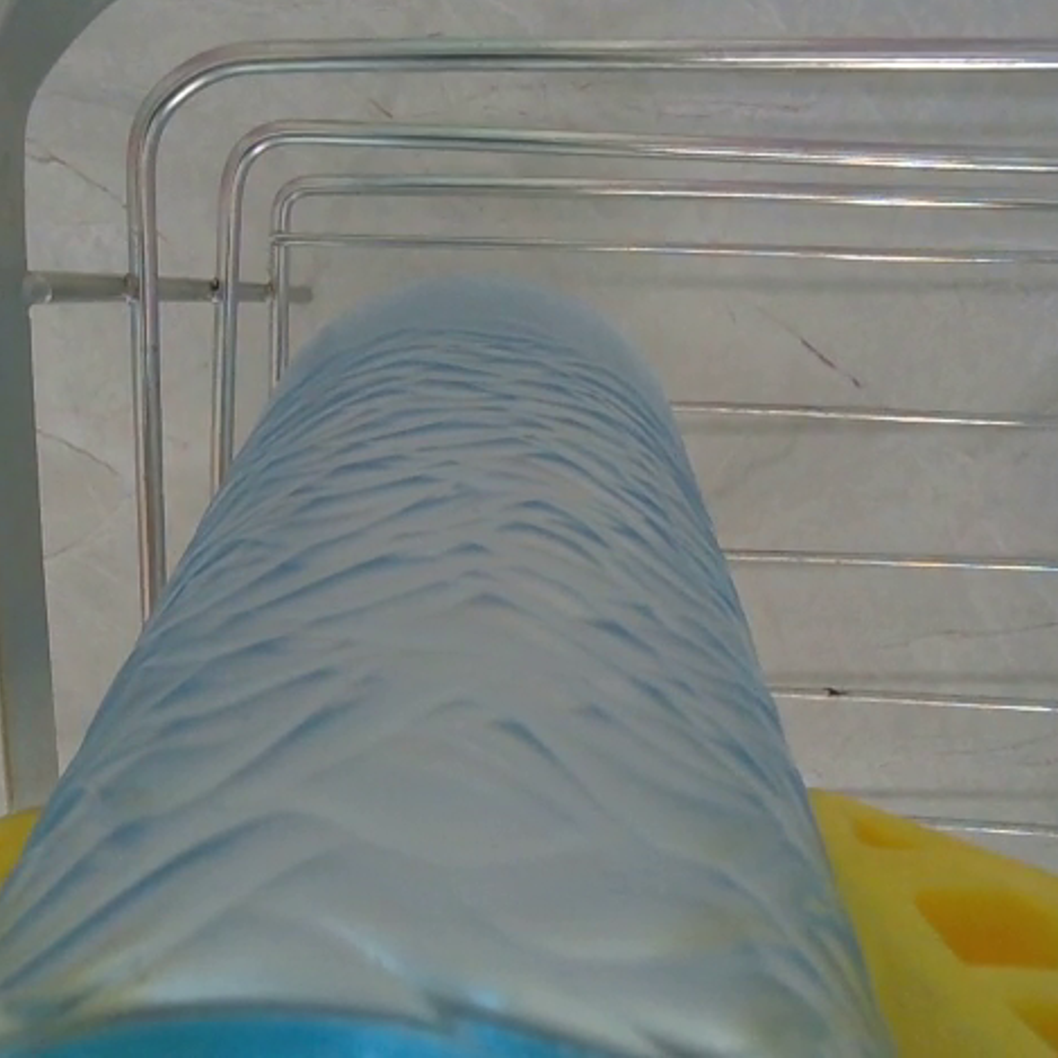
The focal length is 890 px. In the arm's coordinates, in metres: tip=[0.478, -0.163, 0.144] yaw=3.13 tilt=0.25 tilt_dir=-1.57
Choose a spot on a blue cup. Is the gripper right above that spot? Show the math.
Blue cup: at (456, 698)
Where the gripper would land: (403, 566)
Error right in the picture ~ 0.004 m
Error up in the picture ~ 0.026 m (as if seen from straight overhead; perspective puts the point's pixel below the landing spot)
Picture right, in the arm's axes = (cos(yaw), sin(yaw)) = (cos(3.13), sin(3.13)) = (-1.000, 0.012)
Picture up, in the arm's axes = (-sin(yaw), cos(yaw)) = (-0.012, -1.000)
Move = error right * picture right + error up * picture up = 0.004 * (-1.000, 0.012) + 0.026 * (-0.012, -1.000) = (-0.004, -0.026) m
Goal = tip + move = (0.478, -0.163) + (-0.004, -0.026) = (0.474, -0.189) m
Distance to move = sqrt((-0.004)**2 + (-0.026)**2) = 0.026 m
Lined up (within 0.02 m)? 0.026 >= 0.02, so no
